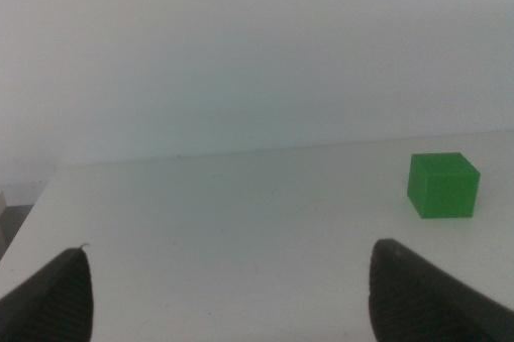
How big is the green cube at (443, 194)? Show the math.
Real span: about 6.8 cm
Endpoints: (443, 153), (443, 217)
Apparent span = 217 - 153 = 64 px
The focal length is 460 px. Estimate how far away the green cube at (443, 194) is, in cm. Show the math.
Distance = focal length * real span / apparent span = 460 * 6.8 / 64 = 48.9 cm
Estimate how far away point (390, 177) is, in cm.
55.4
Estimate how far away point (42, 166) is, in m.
0.651
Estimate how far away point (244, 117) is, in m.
0.632
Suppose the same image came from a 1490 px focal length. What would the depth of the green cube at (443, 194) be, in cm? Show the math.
Distance = focal length * real span / apparent span = 1490 * 6.8 / 64 = 158.3 cm
